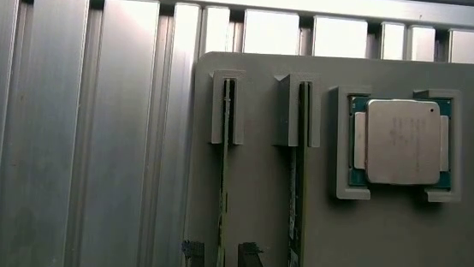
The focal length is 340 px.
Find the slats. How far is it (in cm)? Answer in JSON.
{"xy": [61, 171], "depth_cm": 18.5}
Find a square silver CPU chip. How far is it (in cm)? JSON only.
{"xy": [401, 139], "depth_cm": 16.8}
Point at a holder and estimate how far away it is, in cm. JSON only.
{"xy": [376, 257], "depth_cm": 17.9}
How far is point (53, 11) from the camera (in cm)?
18.9
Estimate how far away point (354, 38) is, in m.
0.192
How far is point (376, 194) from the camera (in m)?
0.180
